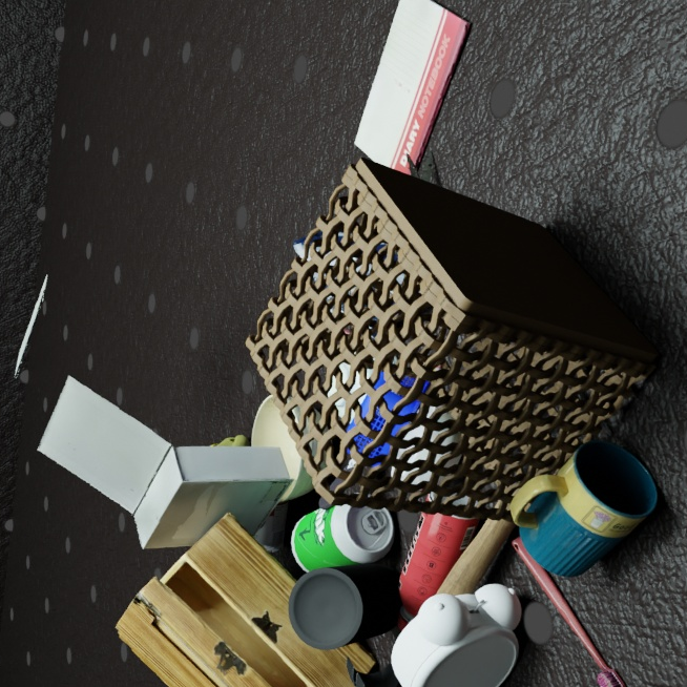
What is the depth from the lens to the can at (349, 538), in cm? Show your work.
Edges: (290, 543), (395, 529)
True span across the line of sight ≈ 13.6 cm
Apparent span = √((395 - 290)² + (543 - 529)²) = 106 px
Focal length ≈ 960 px
Depth = focal length · true span / apparent span = 960 · 13.6 / 106 = 123.2 cm
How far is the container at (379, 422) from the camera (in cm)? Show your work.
Edges: (412, 376), (358, 453)
True span across the line of sight ≈ 11.1 cm
Apparent span = √((412 - 358)² + (453 - 376)²) = 94 px
Depth = focal length · true span / apparent span = 960 · 11.1 / 94 = 113.4 cm
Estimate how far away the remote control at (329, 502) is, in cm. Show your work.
Edges: (367, 441), (318, 505)
True span across the line of sight ≈ 10.1 cm
Apparent span = √((367 - 318)² + (505 - 441)²) = 81 px
Depth = focal length · true span / apparent span = 960 · 10.1 / 81 = 119.7 cm
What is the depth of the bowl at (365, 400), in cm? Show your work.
Edges: (371, 368), (352, 424)
True span across the line of sight ≈ 7.6 cm
Apparent span = √((371 - 352)² + (424 - 368)²) = 59 px
Depth = focal length · true span / apparent span = 960 · 7.6 / 59 = 123.7 cm
